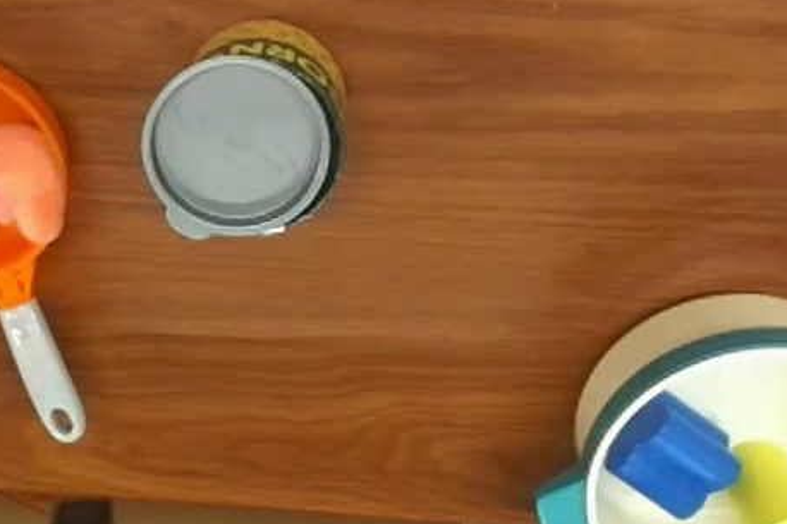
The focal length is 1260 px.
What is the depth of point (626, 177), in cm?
49.2
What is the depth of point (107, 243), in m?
0.529
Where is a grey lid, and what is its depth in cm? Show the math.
Position in the image: (241, 133)
Opposite edges: (143, 151), (330, 138)
Span in pixels = √((330 - 143)² + (151 - 138)²) = 187 px
Actual span ≈ 6.6 cm
Depth = focal length × actual span / span in pixels = 1260 × 6.6 / 187 = 44.5 cm
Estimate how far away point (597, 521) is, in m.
0.490
